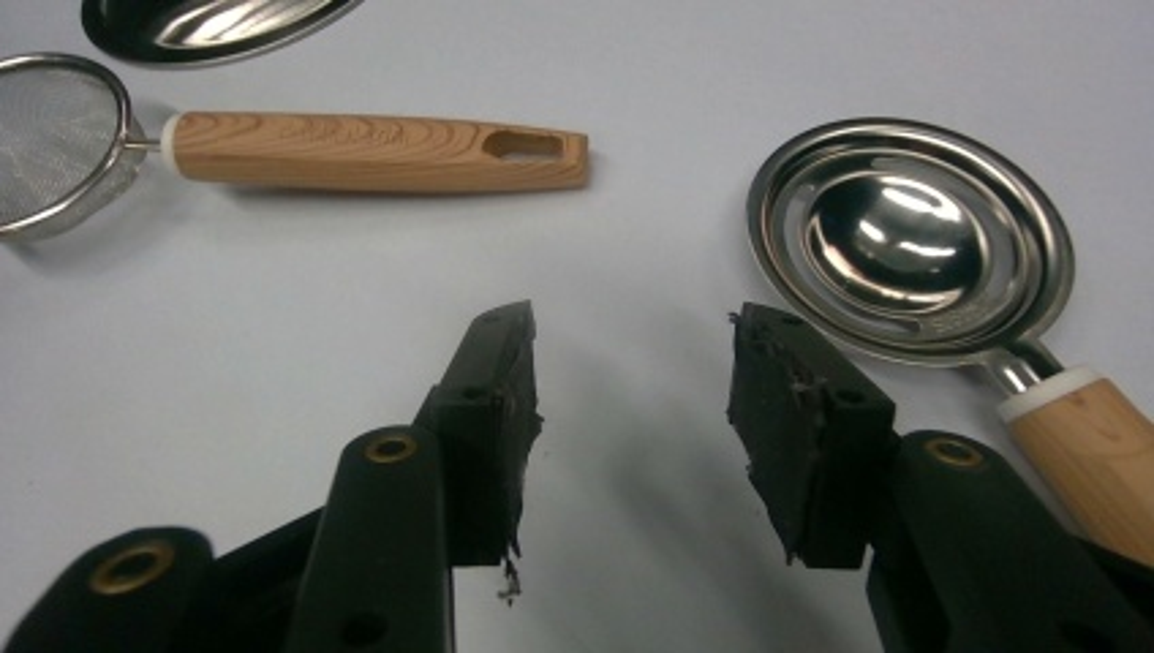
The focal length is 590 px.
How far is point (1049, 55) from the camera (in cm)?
18.2
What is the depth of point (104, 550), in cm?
5.6
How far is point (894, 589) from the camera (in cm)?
6.4
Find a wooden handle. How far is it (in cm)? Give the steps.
Location: (330, 153)
Endpoints: (161, 146), (586, 161)
Apparent span = sqrt((586 - 161)**2 + (161 - 146)**2) = 425 px
Actual span ~ 12.3 cm
Depth = focal length * actual span / apparent span = 590 * 12.3 / 425 = 17.1 cm
